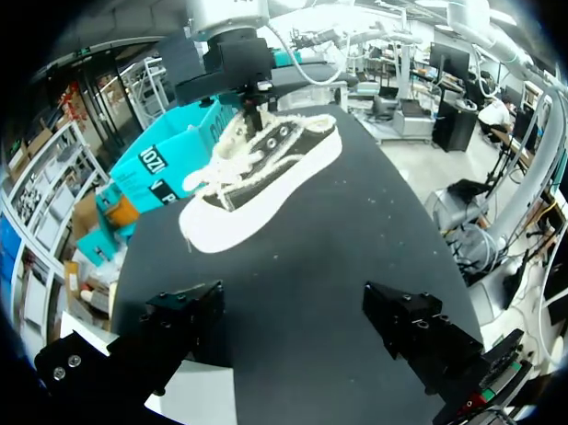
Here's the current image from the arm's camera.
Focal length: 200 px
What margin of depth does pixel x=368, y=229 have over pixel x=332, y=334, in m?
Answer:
0.090 meters.
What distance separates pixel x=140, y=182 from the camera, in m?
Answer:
0.374 meters.
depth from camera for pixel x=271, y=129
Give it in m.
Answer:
0.206 meters.
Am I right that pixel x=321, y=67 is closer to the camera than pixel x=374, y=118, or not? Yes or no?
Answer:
Yes.
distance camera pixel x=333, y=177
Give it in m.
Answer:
0.393 meters.
